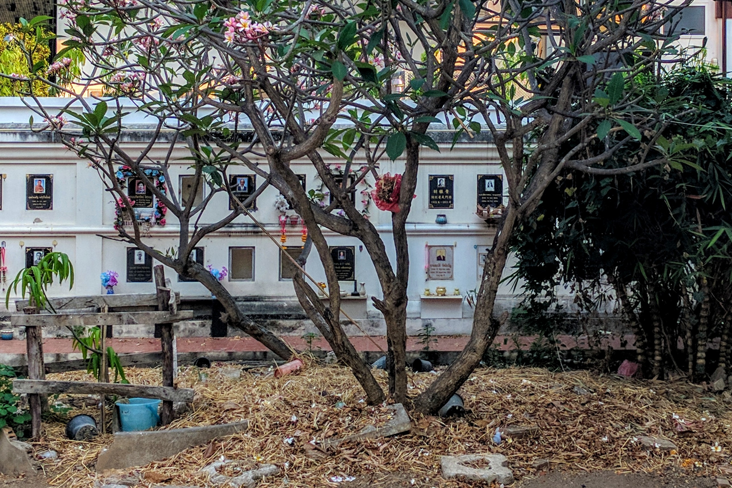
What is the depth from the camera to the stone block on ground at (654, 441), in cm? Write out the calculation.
Edges: (633, 440), (674, 444)
Actual span across the view ≈ 29.9 cm
Span in pixels = √((674 - 633)² + (444 - 440)²) = 41 px
Focal length ≈ 1000 px
Depth = focal length × actual span / span in pixels = 1000 × 29.9 / 41 = 729.3 cm
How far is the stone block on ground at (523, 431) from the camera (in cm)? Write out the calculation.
Edges: (502, 431), (539, 431)
Actual span across the view ≈ 27.2 cm
Span in pixels = 539 - 502 = 37 px
Depth = focal length × actual span / span in pixels = 1000 × 27.2 / 37 = 735.1 cm
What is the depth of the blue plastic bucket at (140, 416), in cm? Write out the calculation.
Edges: (115, 403), (161, 403)
Actual span across the view ≈ 34.2 cm
Span in pixels = 161 - 115 = 46 px
Depth = focal length × actual span / span in pixels = 1000 × 34.2 / 46 = 743.5 cm
